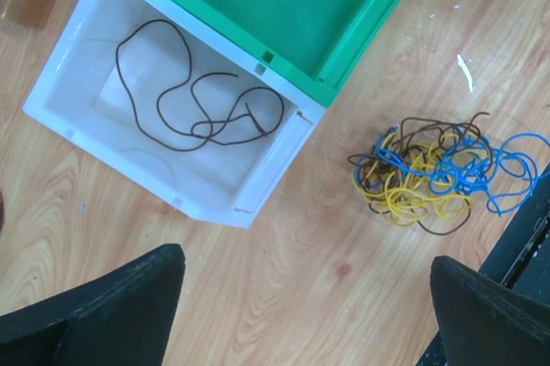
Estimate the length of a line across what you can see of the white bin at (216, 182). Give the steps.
Physical span ≈ 18.3 cm
Opposite edges: (63, 33), (280, 178)
Span in pixels = √((280 − 63)² + (178 − 33)²) = 261 px
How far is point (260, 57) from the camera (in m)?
0.292
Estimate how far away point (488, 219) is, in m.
0.403
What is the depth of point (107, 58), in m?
0.343
